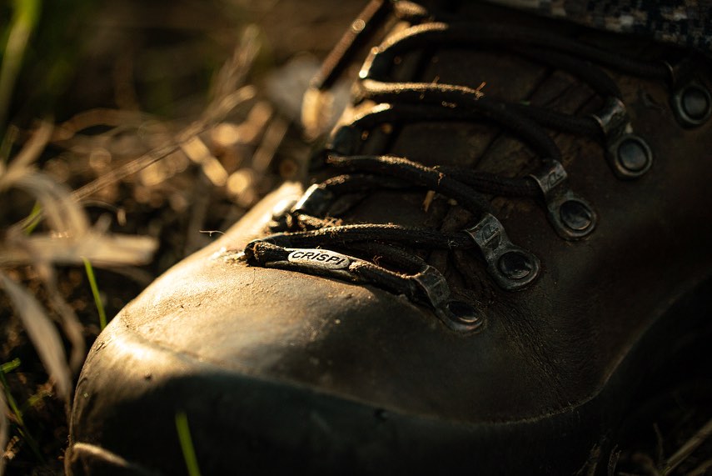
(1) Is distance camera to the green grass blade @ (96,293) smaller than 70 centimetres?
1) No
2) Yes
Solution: 2
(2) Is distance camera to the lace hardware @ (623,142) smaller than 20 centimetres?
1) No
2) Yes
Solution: 1
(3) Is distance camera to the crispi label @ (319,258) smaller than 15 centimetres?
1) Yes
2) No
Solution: 2
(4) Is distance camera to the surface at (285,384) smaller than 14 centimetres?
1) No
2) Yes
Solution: 1
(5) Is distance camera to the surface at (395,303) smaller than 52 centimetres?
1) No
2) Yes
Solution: 2
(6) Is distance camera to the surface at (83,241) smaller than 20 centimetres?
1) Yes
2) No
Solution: 2
